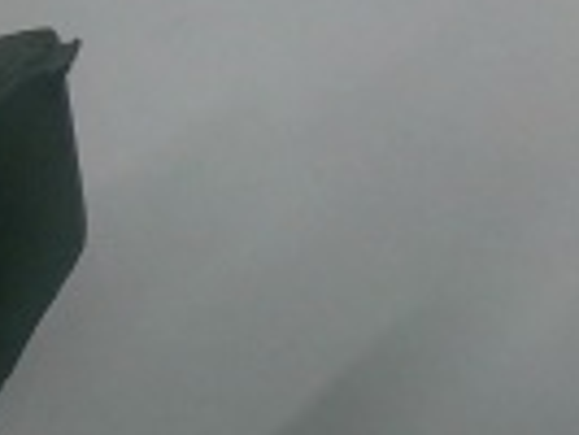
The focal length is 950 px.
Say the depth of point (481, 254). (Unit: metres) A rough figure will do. Estimated at 0.18 metres.
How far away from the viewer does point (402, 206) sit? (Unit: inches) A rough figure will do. Its depth is about 7 inches.
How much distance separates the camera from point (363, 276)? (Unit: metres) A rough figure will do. Point (363, 276) sits about 0.18 metres away.
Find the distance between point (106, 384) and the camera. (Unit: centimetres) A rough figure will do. Point (106, 384) sits about 18 centimetres away.
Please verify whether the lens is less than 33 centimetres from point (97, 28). yes
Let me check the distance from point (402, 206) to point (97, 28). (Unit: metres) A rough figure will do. The distance is about 0.08 metres.
